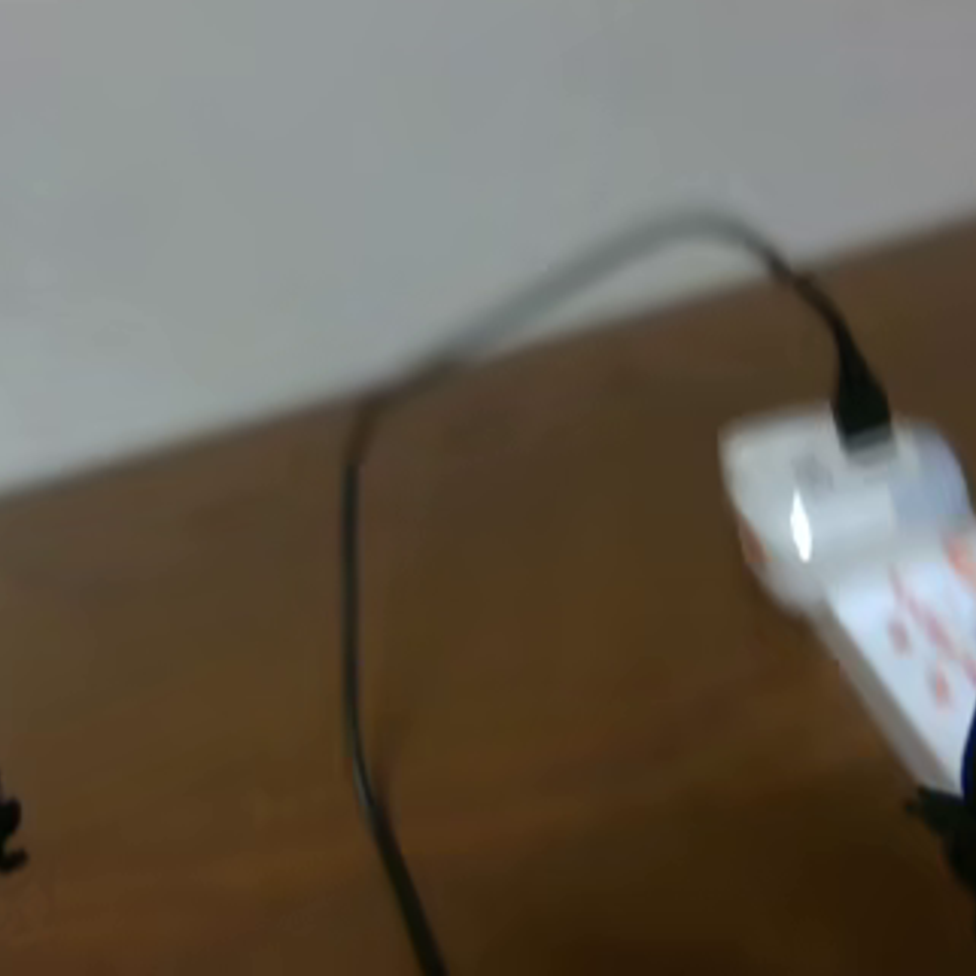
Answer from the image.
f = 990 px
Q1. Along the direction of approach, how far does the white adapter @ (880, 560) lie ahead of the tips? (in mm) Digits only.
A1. 197

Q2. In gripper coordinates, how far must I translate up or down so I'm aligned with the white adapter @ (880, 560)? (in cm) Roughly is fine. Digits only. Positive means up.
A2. -10

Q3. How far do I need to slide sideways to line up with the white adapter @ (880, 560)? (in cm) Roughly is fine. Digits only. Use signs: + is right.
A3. +14

